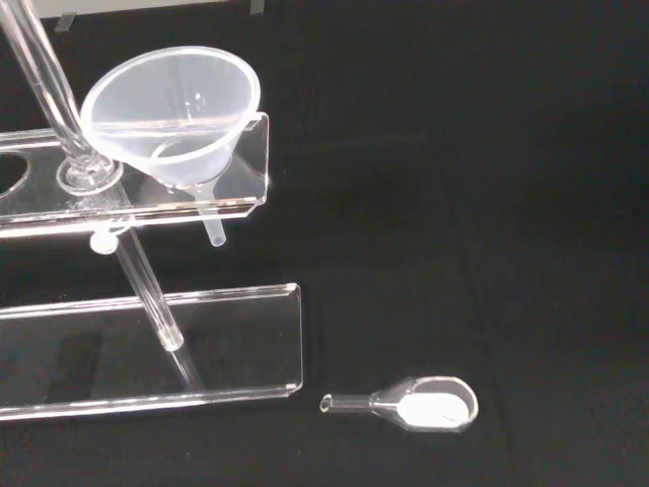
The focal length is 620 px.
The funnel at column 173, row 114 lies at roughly 346 millimeters from the camera.
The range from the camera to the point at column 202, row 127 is 343 millimeters.
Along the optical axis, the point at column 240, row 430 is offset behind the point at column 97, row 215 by 106 millimeters.
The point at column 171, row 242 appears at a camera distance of 557 millimeters.
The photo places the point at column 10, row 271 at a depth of 547 millimeters.
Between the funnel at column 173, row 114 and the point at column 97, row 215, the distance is 70 millimeters.
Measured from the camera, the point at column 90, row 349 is 487 millimeters away.
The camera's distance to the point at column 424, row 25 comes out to 768 millimeters.
